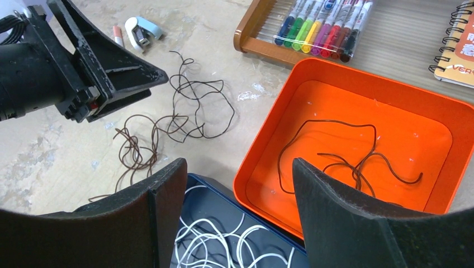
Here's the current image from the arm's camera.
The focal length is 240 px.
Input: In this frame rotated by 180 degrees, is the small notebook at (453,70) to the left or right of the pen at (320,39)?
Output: left
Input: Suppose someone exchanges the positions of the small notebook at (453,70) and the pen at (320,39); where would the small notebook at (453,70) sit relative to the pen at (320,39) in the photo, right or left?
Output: left
